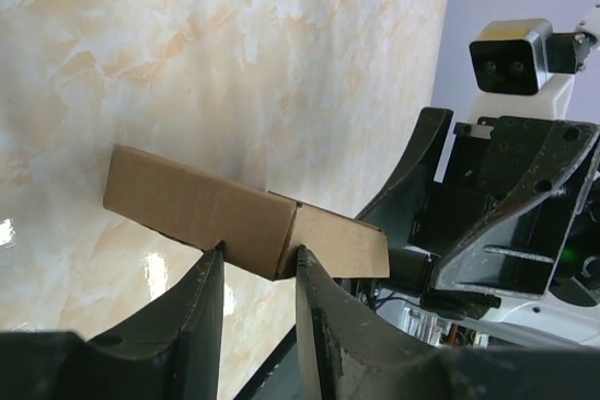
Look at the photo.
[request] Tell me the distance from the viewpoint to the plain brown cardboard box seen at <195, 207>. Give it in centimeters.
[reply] Approximately 15.0 cm
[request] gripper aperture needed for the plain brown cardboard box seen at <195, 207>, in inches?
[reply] Approximately 1.0 in
